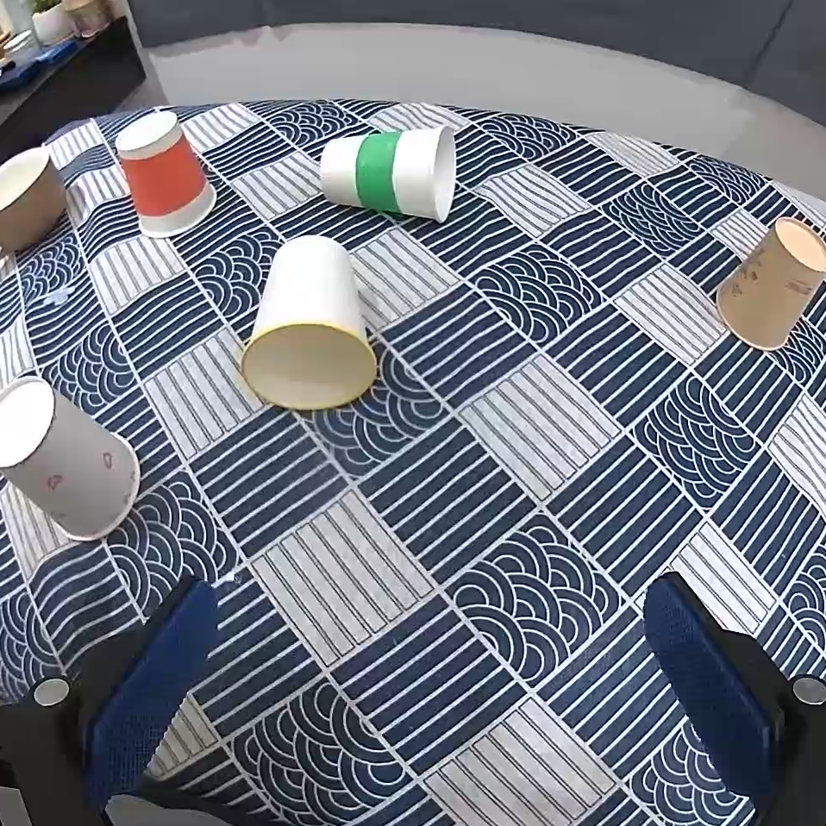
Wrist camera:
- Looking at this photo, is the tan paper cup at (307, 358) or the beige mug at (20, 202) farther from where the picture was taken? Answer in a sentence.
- Depth comparison of the tan paper cup at (307, 358) and the beige mug at (20, 202): the farther is the beige mug.
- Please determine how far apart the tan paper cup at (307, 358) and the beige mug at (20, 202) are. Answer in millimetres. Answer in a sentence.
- The estimated distance from the beige mug at (20, 202) to the tan paper cup at (307, 358) is 357 mm.
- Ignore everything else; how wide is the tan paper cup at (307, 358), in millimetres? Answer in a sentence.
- The real width of the tan paper cup at (307, 358) is roughly 62 mm.
